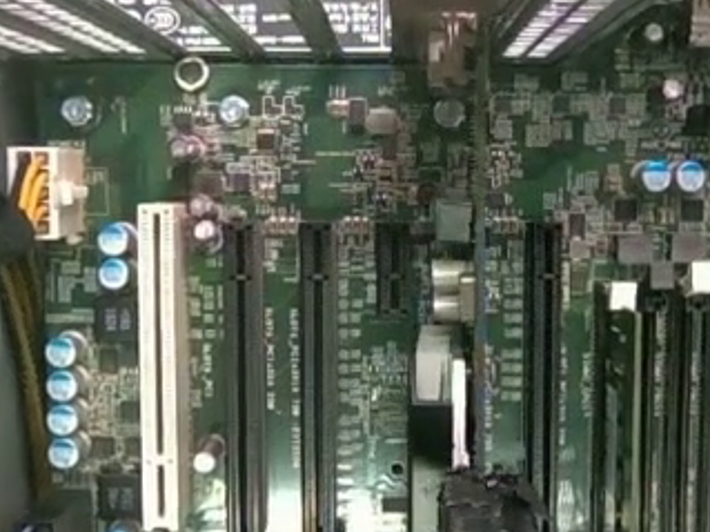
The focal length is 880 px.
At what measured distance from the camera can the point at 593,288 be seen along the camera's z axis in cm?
23.8

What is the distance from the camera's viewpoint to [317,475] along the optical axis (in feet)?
0.807

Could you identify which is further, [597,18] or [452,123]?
[452,123]

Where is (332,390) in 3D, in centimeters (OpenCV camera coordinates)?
(-0.6, 3.4, 24.4)

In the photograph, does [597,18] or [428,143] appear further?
[428,143]

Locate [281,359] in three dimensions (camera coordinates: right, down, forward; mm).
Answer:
(-20, 25, 244)

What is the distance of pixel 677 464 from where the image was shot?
0.788 feet

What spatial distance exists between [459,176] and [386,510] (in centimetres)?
9.5

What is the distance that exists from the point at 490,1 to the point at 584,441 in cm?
13.4

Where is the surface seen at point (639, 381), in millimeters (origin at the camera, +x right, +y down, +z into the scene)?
(78, 32, 236)

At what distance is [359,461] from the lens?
0.246 metres

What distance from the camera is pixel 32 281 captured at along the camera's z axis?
0.239 meters

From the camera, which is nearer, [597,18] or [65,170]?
[597,18]

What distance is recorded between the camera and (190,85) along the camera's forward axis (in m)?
0.240

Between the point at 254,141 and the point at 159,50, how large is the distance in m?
0.035

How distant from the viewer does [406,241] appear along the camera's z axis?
0.237m

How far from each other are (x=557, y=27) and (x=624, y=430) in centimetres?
11.5

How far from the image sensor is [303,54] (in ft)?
0.756

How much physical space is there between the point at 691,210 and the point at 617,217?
0.82 inches

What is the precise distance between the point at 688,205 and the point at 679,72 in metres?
0.037

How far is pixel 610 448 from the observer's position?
24.0cm
